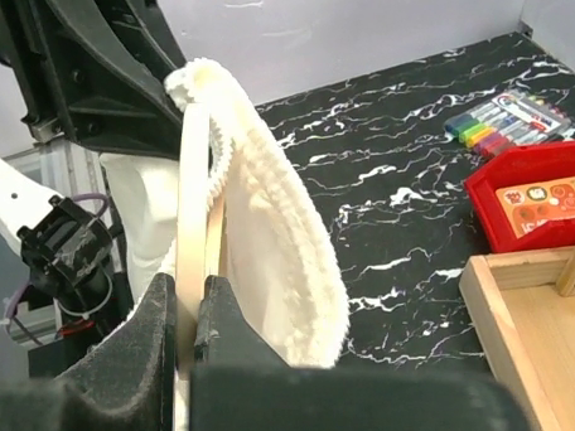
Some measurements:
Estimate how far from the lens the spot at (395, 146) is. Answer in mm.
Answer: 780mm.
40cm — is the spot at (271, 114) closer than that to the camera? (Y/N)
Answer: N.
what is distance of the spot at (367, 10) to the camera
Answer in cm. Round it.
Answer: 86cm.
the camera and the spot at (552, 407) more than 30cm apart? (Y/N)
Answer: Y.
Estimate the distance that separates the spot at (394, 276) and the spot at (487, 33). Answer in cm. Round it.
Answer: 55cm.
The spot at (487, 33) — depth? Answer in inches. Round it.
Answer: 38in.
